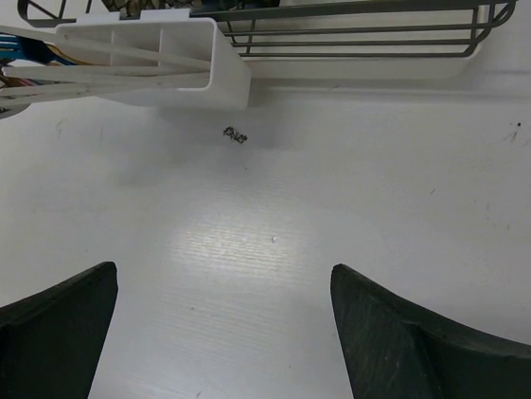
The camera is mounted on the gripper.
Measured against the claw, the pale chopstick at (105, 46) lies left.
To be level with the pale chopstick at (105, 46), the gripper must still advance 225 millimeters.
